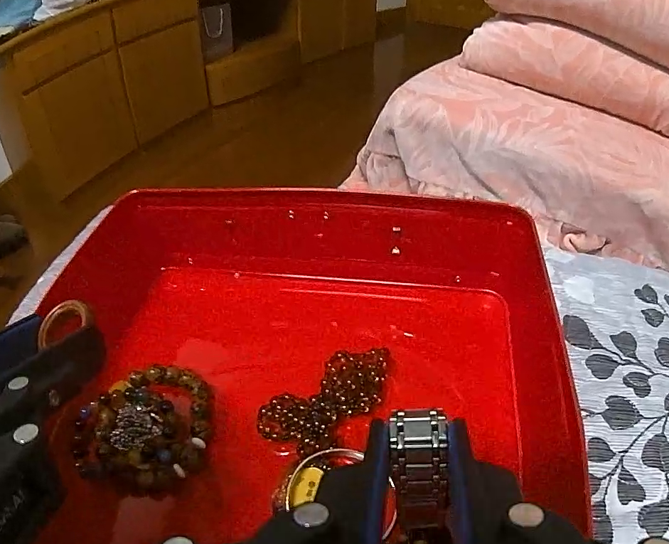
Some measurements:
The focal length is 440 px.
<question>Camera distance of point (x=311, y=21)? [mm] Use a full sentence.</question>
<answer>The camera is separated from point (x=311, y=21) by 1987 millimeters.</answer>
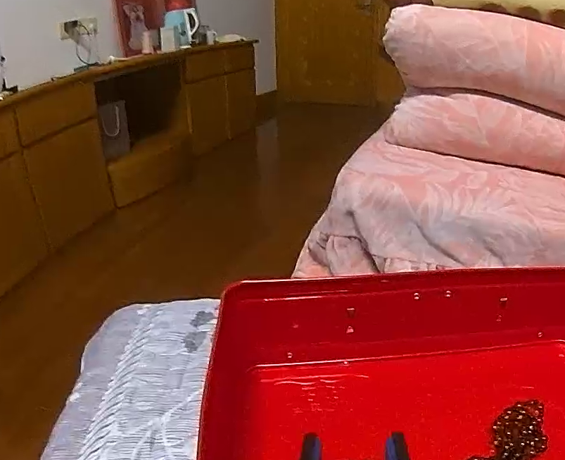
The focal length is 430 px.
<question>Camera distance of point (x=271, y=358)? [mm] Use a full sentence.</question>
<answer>The camera is separated from point (x=271, y=358) by 270 millimeters.</answer>
